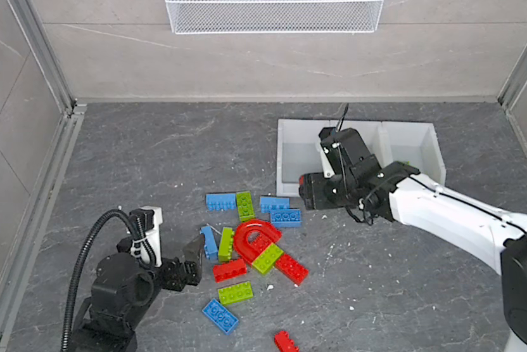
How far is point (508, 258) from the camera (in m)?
0.48
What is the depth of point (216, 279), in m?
0.90
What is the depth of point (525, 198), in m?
1.05
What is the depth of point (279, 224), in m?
0.99
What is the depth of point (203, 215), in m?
1.01
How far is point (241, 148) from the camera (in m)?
1.14
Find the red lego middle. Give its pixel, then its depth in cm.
(296, 271), 91.5 cm
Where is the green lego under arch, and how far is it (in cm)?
(268, 259), 93.0 cm
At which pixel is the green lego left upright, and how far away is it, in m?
(226, 246), 0.938 m
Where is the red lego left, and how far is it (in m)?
(233, 267), 0.919 m
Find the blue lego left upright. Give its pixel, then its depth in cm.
(211, 248), 93.2 cm
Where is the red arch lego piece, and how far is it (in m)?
(251, 238), 0.973 m
